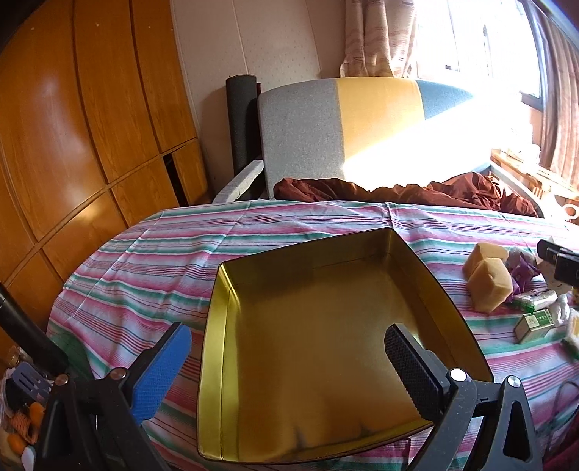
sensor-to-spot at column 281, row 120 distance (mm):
998
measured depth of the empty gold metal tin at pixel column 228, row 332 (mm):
295
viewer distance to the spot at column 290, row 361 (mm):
246
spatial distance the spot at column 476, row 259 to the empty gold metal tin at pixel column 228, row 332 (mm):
385
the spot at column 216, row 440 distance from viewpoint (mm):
156
